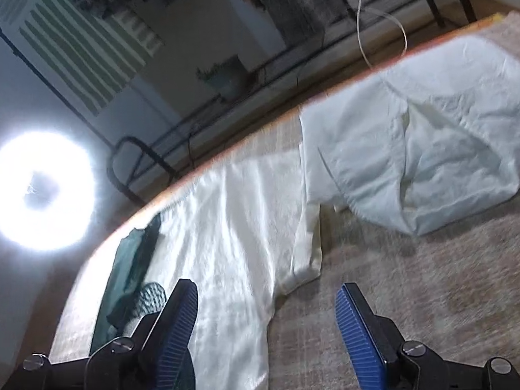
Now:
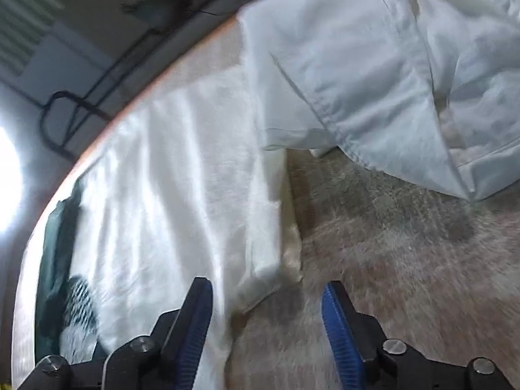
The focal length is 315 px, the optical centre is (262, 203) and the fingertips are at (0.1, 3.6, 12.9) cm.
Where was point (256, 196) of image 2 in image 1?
[299, 230]
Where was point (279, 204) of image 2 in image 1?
[312, 234]
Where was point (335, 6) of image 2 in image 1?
[360, 117]
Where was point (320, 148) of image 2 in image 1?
[339, 206]
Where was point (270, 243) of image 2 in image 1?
[305, 256]
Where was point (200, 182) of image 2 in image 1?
[265, 222]
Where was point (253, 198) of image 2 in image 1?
[298, 232]
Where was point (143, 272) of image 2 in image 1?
[215, 277]
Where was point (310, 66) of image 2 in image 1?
[339, 158]
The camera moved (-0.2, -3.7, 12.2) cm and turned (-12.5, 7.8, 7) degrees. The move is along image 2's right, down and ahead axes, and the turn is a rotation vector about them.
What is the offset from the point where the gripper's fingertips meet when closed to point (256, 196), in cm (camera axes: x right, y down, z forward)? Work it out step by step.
Match in image 1: (299, 230)
Lens distortion: small
With the camera's turn undone = (299, 230) rotated by (12.5, -7.8, -7) degrees = (255, 159)
Disparity in y = 159 - 196 = -37 px
Pixels from centre = 159 - 203 = -44 px
Depth = (focal length * move down - pixels from centre * move ahead) / disparity = (315 * (-3.7) - (-44) * 12.2) / (-37) = (-1165.5 - (-536.8)) / (-37) = -628.7 / (-37) = 17.0 cm
Right of the camera = (x - centre x) * depth / focal length = (256 - 262) * 17.0 / 315 = -0.3 cm
Down from the camera = (y - centre y) * depth / focal length = (196 - 203) * 17.0 / 315 = -0.4 cm
Offset = (right, down, depth) - fingertips = (-0.3, -0.4, 17.0) - (0.1, 3.6, 12.9) = (-0.4, -4.0, 4.1) cm
Would closing now pinch that exact spot? no
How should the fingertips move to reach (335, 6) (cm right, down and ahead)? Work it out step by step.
Match in image 1: (360, 117)
Lens distortion: too large to triangulate
Depth by eye ~ 17.7 cm
Right of the camera ~ 4.9 cm
Down from the camera ~ -13.2 cm
Offset = (right, down, depth) - fingertips = (4.9, -13.2, 17.7) - (0.1, 3.6, 12.9) = (4.8, -16.8, 4.8) cm
Would closing now pinch that exact spot? no
